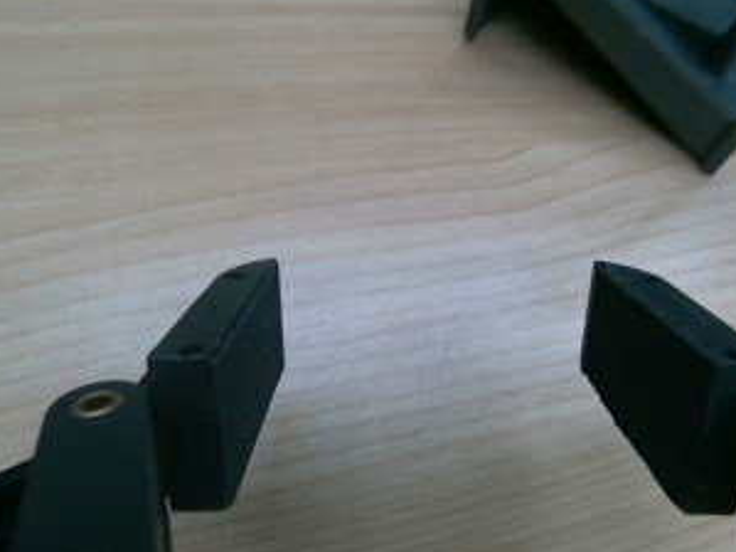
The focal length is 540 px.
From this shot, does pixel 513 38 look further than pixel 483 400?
Yes

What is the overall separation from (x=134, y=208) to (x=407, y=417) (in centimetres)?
9.0

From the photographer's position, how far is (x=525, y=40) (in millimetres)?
189

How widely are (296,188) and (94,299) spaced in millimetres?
59

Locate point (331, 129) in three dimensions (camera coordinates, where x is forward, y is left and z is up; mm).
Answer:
(163, 11, 45)

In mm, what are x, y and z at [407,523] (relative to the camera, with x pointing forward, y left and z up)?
(113, -8, -52)

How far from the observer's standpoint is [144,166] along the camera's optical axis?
0.497 ft

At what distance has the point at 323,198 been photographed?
0.494 ft

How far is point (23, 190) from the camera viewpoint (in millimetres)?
145

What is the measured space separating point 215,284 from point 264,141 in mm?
81

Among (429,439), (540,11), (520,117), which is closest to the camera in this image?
(429,439)

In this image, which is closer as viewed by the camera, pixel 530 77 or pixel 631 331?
pixel 631 331

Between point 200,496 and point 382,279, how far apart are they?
78mm

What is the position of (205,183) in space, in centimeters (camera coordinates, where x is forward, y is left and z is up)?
(15.0, 4.5, 2.6)

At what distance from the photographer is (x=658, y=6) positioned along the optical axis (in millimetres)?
156

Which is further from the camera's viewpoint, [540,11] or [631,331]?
[540,11]

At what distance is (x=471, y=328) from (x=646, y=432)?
0.06 m

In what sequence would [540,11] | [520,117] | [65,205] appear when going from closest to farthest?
[65,205] < [520,117] < [540,11]

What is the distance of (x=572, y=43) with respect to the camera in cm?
19.1

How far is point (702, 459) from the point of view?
0.07m

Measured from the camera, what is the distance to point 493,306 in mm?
138

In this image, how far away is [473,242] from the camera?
0.15m
